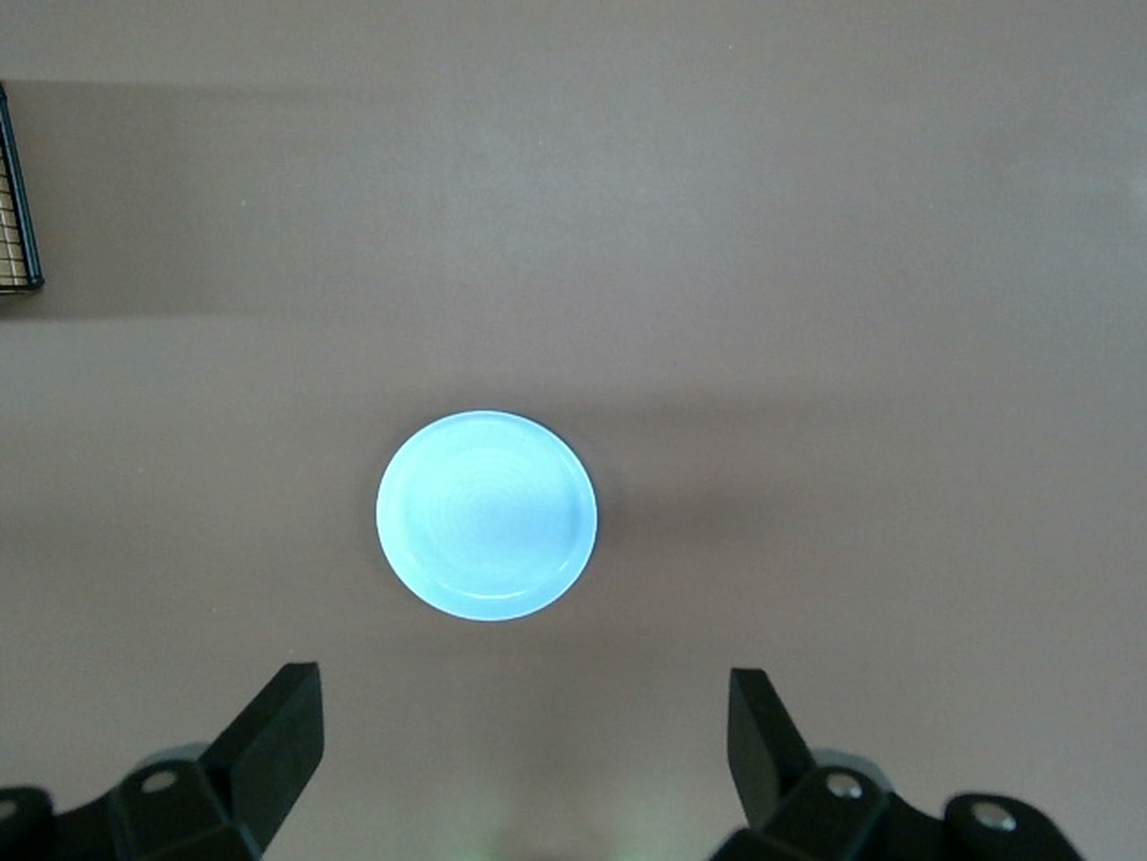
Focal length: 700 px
Check whether the width of the light-blue plate is under 30 cm.
Answer: Yes
From where this photo was taken, how far away is the light-blue plate? Give it in centimetres.
Answer: 59.8
